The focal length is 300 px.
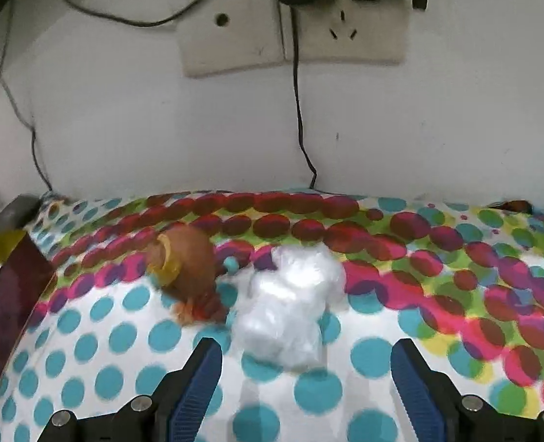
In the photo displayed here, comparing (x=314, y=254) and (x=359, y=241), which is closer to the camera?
(x=314, y=254)

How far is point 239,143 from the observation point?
26.0 cm

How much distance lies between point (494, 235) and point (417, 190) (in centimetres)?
7.7

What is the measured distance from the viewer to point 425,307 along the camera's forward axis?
15.5 centimetres

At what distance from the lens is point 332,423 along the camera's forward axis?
115 mm

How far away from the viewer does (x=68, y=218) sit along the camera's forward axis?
0.332 metres

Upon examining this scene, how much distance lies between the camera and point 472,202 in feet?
0.741

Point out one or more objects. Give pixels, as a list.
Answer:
- crumpled clear plastic bag (287,305)

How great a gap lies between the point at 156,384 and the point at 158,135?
22.4 centimetres

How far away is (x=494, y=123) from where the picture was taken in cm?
17.9

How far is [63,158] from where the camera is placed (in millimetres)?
329

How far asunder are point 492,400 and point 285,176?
0.235m

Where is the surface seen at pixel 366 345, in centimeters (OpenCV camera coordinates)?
(5.0, 6.6, 14.5)

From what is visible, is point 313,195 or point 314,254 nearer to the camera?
point 314,254

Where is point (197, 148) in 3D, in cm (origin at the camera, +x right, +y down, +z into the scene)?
(-7.1, -7.0, 27.5)

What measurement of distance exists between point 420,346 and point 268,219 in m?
0.152

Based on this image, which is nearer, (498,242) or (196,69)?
(498,242)

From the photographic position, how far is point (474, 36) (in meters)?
0.146
